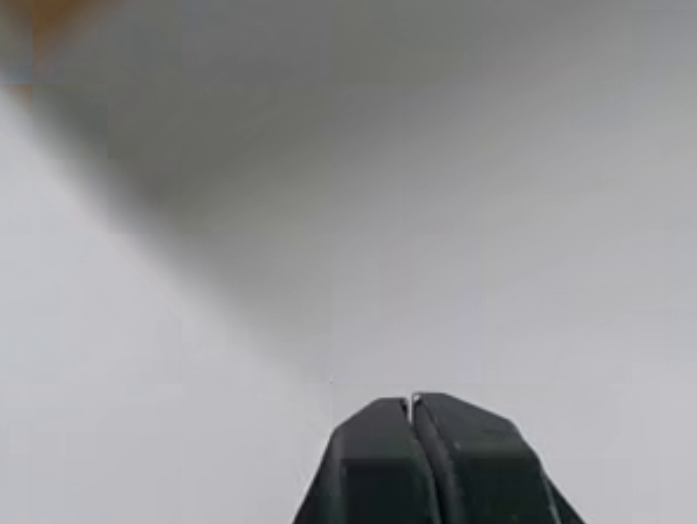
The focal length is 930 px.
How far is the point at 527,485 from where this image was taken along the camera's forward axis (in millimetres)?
70

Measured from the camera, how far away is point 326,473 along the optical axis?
7.6cm

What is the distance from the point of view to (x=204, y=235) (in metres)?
0.13

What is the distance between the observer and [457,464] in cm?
7.2

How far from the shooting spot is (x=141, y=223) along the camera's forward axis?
13.4 centimetres
